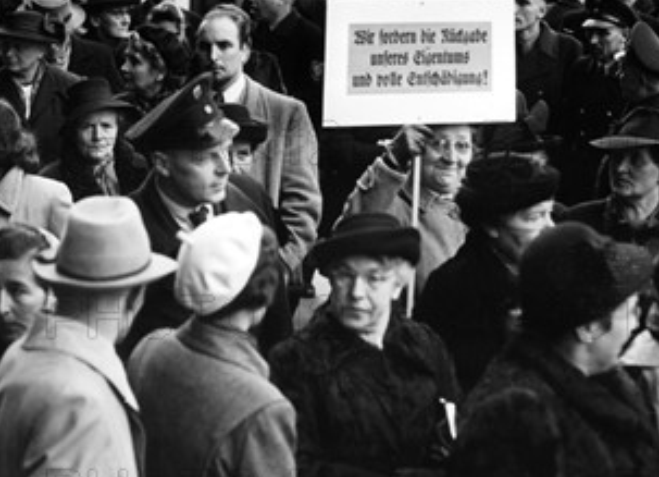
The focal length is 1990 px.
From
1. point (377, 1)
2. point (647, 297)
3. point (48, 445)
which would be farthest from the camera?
point (377, 1)

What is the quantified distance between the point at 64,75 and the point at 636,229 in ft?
8.86

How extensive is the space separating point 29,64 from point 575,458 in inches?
157

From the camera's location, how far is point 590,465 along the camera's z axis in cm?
465

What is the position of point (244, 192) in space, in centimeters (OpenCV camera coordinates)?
(-27, -15, 636)

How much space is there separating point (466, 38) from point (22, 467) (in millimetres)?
2505

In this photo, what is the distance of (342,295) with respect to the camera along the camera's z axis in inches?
202

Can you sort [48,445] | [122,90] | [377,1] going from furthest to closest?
[122,90], [377,1], [48,445]

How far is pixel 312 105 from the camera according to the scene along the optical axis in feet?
33.1

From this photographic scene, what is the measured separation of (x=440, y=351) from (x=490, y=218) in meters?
0.72

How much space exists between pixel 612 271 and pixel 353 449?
82cm

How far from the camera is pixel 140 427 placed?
445cm

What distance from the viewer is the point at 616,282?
4.70 metres

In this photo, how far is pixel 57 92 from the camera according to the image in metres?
7.81

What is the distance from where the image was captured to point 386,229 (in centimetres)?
509

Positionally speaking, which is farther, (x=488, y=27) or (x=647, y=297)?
(x=488, y=27)

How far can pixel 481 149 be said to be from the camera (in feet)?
24.6

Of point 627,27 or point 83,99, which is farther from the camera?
point 627,27

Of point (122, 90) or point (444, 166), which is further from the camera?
point (122, 90)

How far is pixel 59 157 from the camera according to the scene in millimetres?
6811

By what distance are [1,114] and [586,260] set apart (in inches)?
80.1

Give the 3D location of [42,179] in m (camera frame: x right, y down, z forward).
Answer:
(-0.86, -0.18, 5.93)

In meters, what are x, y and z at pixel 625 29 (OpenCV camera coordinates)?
(1.43, -1.01, 9.71)
